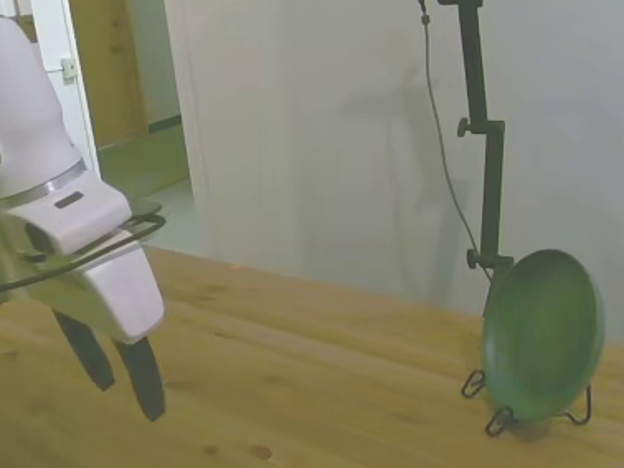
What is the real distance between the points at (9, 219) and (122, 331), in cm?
11.8
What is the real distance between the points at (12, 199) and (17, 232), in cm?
2.5
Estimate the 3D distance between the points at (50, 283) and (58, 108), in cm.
15.2
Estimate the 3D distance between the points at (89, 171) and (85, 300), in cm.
10.0
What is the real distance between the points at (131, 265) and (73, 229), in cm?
4.9
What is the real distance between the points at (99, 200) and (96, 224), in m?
0.02
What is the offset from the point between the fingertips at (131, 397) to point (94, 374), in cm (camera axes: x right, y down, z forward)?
-3.7, -1.4, 2.2
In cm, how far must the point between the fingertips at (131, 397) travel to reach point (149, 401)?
5.4
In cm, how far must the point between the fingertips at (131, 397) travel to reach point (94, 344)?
5.9
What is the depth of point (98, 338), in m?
0.60
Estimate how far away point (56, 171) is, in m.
0.48
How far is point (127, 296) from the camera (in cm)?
45.7
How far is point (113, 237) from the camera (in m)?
0.47
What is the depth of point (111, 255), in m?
0.46
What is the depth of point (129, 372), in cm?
51.4
